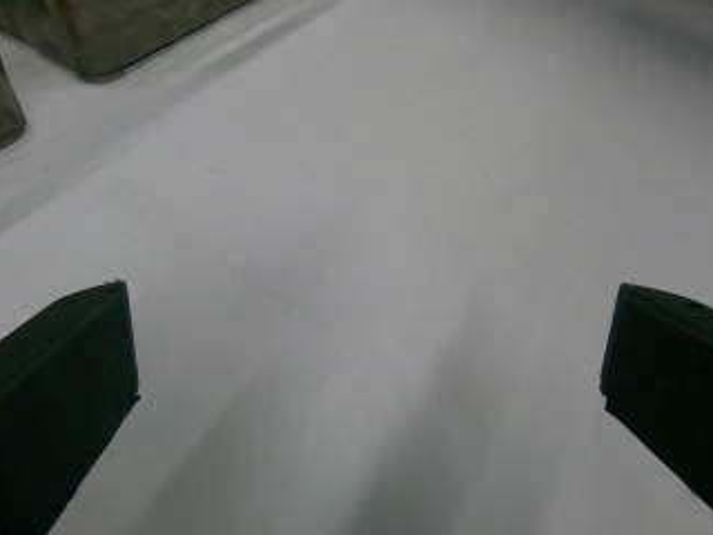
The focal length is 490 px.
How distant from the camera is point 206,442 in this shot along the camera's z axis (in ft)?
0.388

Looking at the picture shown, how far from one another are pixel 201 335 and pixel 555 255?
0.413 feet

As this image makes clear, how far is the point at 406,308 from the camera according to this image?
15.3 cm

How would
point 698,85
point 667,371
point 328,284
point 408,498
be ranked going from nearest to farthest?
point 667,371 → point 408,498 → point 328,284 → point 698,85

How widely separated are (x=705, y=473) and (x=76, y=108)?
21.0cm

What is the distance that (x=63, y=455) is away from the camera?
2.49 inches

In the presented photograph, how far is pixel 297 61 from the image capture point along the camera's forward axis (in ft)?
0.726

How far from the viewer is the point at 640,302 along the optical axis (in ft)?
0.268

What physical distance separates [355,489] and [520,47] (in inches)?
9.57

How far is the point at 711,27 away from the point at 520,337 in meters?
0.296

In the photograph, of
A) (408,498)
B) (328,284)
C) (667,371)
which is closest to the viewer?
(667,371)

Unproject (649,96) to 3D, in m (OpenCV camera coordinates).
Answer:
(0.150, -0.088, 0.257)

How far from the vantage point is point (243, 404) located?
0.126 m

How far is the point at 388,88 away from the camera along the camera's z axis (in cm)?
22.2

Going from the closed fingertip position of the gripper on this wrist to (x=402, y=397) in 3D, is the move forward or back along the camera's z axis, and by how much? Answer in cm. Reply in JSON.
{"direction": "forward", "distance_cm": 2.2}

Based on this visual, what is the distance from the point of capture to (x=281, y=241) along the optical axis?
15.9cm

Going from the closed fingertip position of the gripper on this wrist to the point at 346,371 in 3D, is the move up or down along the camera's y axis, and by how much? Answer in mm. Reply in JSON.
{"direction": "down", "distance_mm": 22}

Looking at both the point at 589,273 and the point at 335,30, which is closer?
the point at 589,273

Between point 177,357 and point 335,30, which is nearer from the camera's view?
point 177,357

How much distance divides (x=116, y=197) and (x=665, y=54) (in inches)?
12.01

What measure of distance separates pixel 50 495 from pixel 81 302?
0.091 ft

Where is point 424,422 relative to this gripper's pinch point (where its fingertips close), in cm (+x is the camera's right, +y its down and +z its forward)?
(1.6, 3.5, 1.9)

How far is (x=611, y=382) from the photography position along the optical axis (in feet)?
0.285

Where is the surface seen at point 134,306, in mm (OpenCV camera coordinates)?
(-64, 11, 136)

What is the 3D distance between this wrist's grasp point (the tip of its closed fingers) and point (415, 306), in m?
0.044

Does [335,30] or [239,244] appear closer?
[239,244]

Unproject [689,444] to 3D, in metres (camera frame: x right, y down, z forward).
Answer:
(0.049, 0.026, 0.074)
